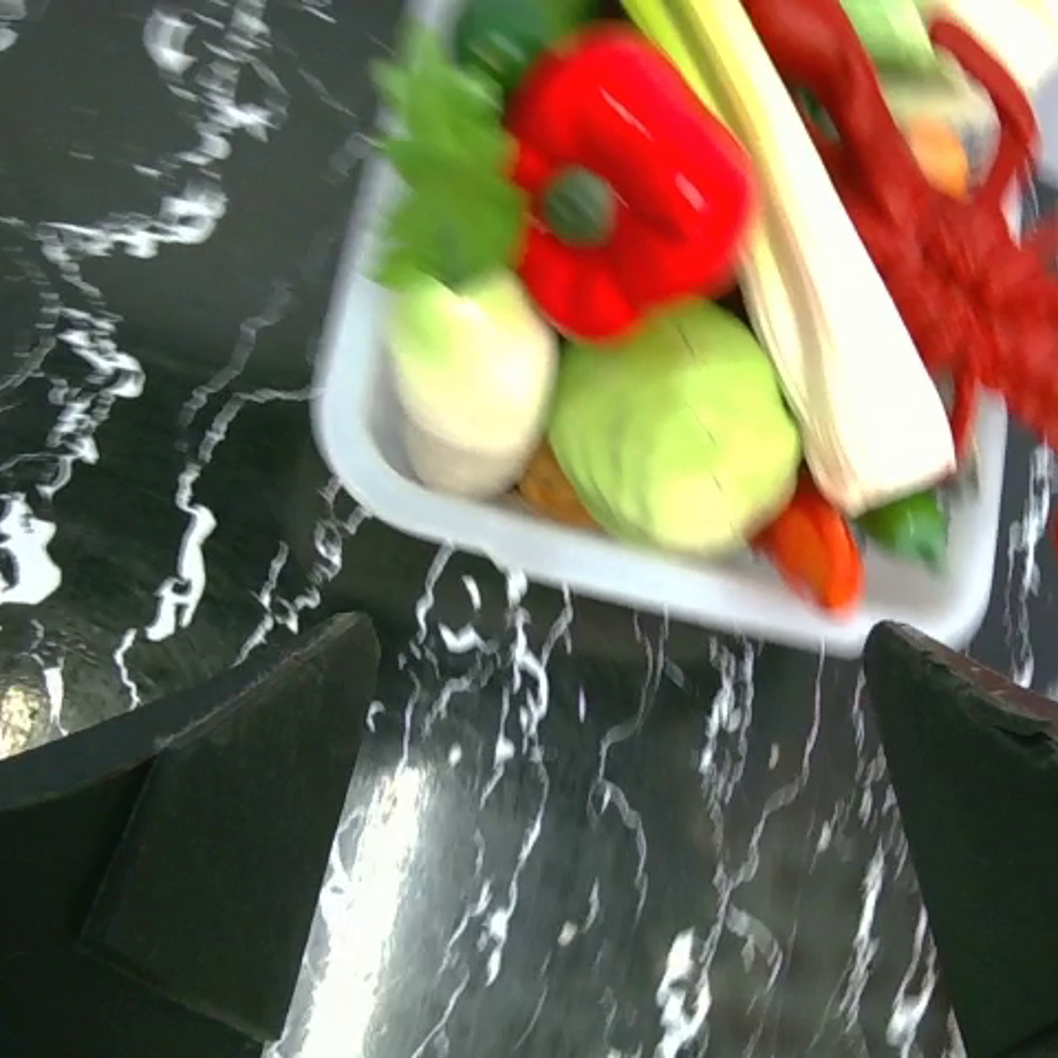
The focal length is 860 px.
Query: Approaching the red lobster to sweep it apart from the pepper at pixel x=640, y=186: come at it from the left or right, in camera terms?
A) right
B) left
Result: B) left
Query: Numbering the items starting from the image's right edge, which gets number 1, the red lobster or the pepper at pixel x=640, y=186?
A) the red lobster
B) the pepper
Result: A) the red lobster
